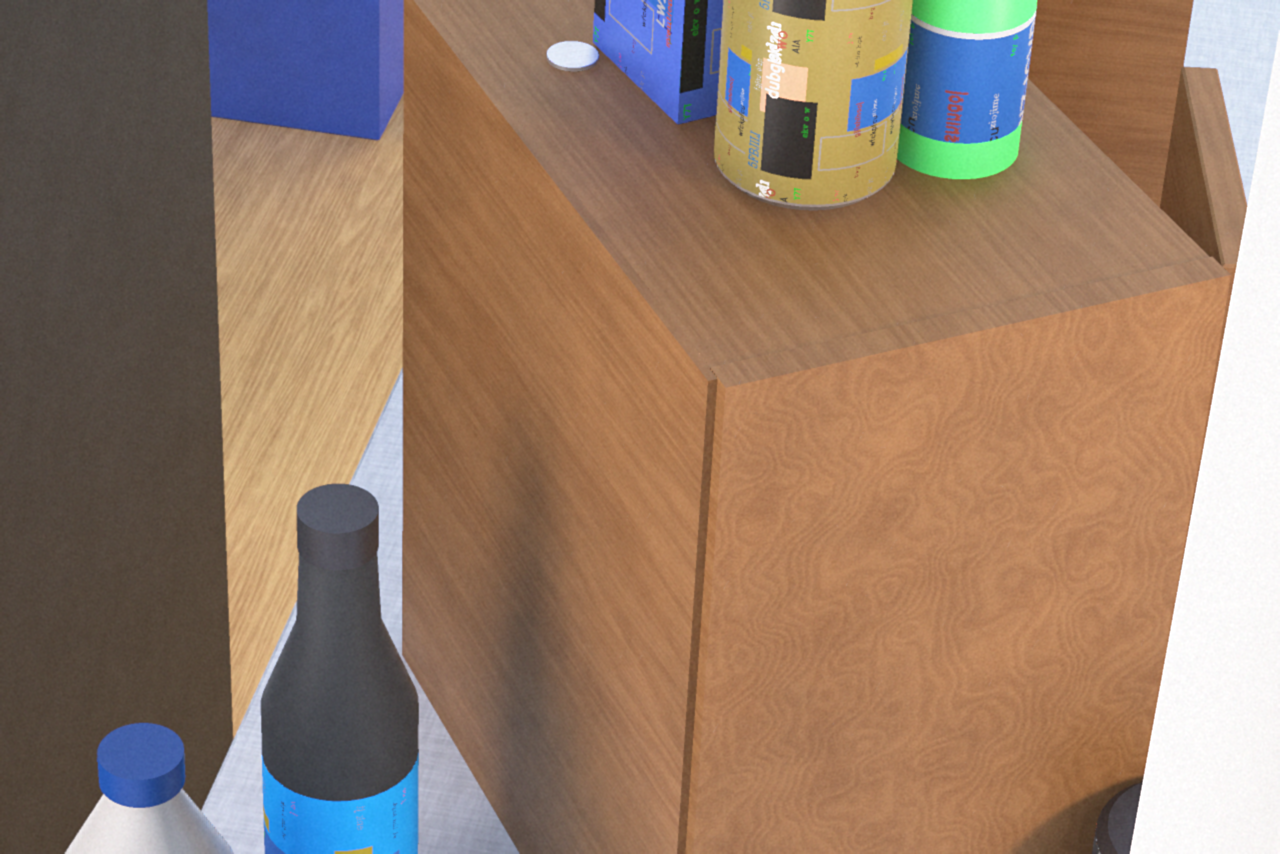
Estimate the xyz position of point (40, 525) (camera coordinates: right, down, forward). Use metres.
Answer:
(-0.370, 0.061, 2.137)

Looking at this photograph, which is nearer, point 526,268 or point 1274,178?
point 1274,178

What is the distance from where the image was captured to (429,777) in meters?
1.49

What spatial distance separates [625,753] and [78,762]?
1.07m

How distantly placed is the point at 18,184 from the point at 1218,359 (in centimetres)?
95.3

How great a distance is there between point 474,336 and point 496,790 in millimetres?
214

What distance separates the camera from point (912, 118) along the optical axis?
124.9cm

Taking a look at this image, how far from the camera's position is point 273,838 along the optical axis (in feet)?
4.37

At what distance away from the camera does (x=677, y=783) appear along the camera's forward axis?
1.25 meters

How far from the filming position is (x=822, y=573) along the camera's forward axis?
1.21 metres

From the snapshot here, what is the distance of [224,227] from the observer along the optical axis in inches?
137.95

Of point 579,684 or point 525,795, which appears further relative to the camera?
point 525,795

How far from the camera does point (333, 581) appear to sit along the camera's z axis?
4.133 ft

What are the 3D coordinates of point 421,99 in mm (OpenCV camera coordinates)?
(-86, -129, 1362)

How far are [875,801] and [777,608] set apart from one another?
117 mm

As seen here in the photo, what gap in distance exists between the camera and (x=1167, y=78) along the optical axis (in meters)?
1.45

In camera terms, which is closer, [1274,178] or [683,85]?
[1274,178]

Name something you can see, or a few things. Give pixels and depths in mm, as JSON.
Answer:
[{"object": "bottle", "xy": [339, 698], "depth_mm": 1282}]
